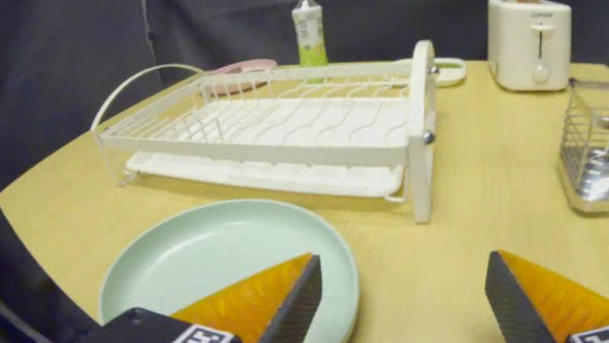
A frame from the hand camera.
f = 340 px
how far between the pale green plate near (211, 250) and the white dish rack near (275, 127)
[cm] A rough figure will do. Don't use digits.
Twenty-five centimetres
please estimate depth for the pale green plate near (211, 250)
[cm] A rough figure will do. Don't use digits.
Twenty-seven centimetres
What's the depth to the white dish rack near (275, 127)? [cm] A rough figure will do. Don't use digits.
Forty-eight centimetres
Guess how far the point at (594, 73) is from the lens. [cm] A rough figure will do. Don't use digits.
Forty-seven centimetres
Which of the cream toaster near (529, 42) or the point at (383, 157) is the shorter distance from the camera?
The point at (383, 157)
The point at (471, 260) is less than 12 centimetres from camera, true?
No
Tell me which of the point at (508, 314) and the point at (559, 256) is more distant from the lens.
The point at (559, 256)
